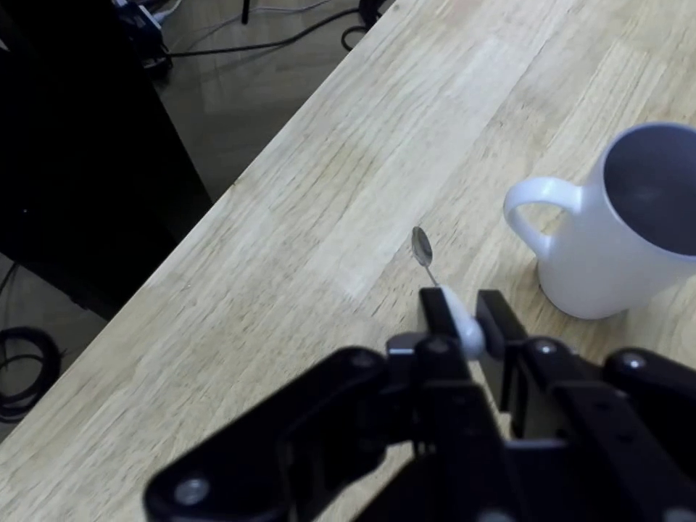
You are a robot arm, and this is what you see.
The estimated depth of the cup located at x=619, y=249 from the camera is 272mm.
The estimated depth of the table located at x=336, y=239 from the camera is 401mm.
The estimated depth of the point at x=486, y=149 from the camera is 431mm.
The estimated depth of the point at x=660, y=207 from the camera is 305mm.
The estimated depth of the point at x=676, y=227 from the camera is 297mm.
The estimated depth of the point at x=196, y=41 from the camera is 1367mm.
